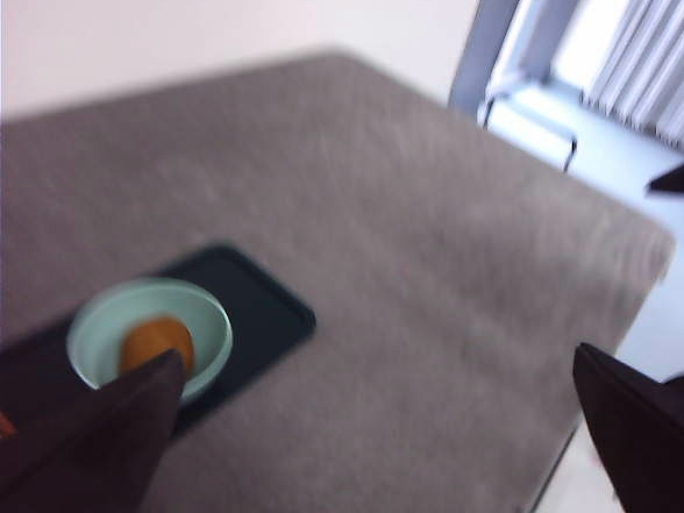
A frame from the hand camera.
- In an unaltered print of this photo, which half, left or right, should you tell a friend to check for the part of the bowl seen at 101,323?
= left
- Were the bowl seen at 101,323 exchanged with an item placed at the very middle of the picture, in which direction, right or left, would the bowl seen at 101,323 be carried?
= right
